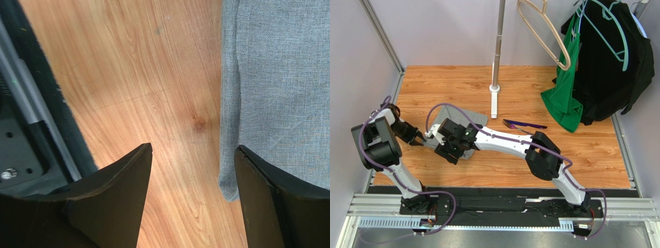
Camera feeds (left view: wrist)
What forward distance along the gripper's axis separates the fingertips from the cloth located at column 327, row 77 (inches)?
2.5 inches
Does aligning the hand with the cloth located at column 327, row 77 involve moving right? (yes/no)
Yes
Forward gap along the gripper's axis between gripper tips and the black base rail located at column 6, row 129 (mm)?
49 millimeters
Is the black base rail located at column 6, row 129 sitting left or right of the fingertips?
Left
